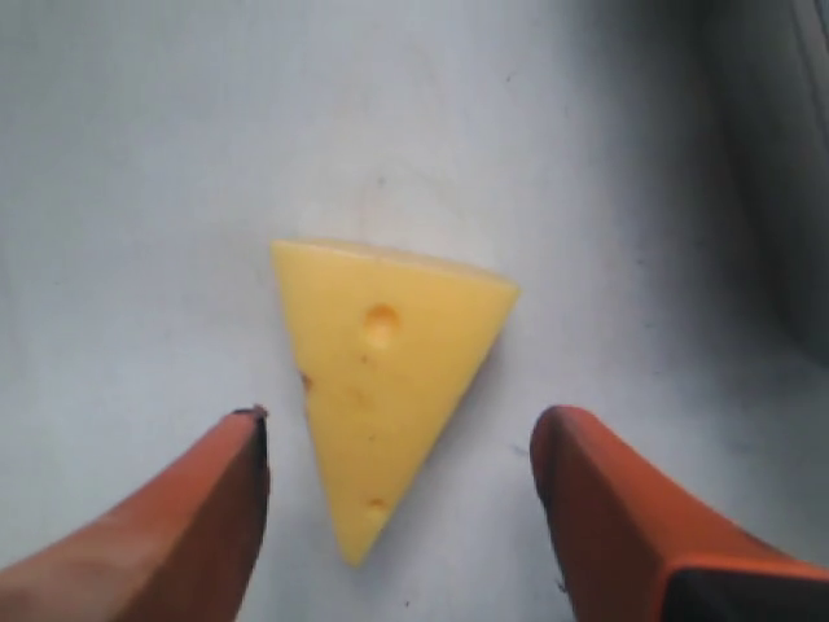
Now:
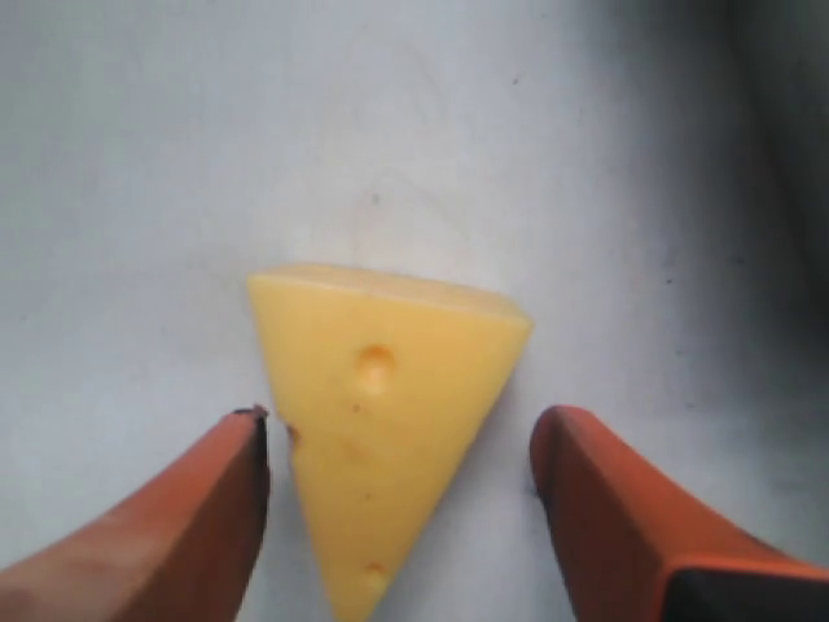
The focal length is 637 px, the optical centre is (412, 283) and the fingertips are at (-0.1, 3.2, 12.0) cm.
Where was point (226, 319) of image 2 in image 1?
[243, 292]
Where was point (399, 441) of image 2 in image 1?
[403, 385]
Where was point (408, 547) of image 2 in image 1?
[408, 480]
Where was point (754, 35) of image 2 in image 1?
[717, 40]
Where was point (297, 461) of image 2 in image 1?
[310, 406]
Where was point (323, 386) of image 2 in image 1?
[335, 340]
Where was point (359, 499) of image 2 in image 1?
[364, 441]
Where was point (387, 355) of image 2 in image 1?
[393, 315]
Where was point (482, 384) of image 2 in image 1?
[476, 336]
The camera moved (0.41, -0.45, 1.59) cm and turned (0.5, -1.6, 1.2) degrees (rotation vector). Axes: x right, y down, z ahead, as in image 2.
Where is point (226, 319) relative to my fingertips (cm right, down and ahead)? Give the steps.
In image 1: (243, 292)
Lens distortion: small
Corrected for the turn = (243, 292) rotated by (-0.5, 1.6, -1.2) degrees = (262, 301)
Shift in x = 262 - 226 = 36 px
Pixels from centre = 262 - 412 = -150 px
Depth = (focal length · move right - pixels from centre · move ahead) / shift = (637 · 0.41 - (-150) · 1.59) / 36 = (261.17 - (-238.5)) / 36 = 499.67 / 36 = 13.9 cm
Right of the camera = (x - centre x) · depth / focal length = (226 - 412) · 13.9 / 637 = -4.1 cm
Down from the camera = (y - centre y) · depth / focal length = (319 - 283) · 13.9 / 637 = 0.8 cm
From the fingertips = (right, down, depth) - fingertips = (-4.1, 0.8, 13.9) - (-0.1, 3.2, 12.0) = (-4.0, -2.4, 1.9) cm
Between the fingers? no
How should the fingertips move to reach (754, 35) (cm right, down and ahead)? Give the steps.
In image 1: (717, 40)
Lens distortion: small
Corrected for the turn = (717, 40) rotated by (-0.5, 1.6, -1.2) degrees = (733, 36)
Shift in x = 733 - 754 = -21 px
Pixels from centre = 733 - 412 = 321 px
Depth = (focal length · move right - pixels from centre · move ahead) / shift = (637 · 0.41 - 321 · 1.59) / (-21) = (261.17 - 510.39) / (-21) = -249.22 / (-21) = 11.9 cm
Right of the camera = (x - centre x) · depth / focal length = (754 - 412) · 11.9 / 637 = 6.4 cm
Down from the camera = (y - centre y) · depth / focal length = (35 - 283) · 11.9 / 637 = -4.6 cm
From the fingertips = (right, down, depth) - fingertips = (6.4, -4.6, 11.9) - (-0.1, 3.2, 12.0) = (6.5, -7.8, -0.1) cm
Between the fingers? no
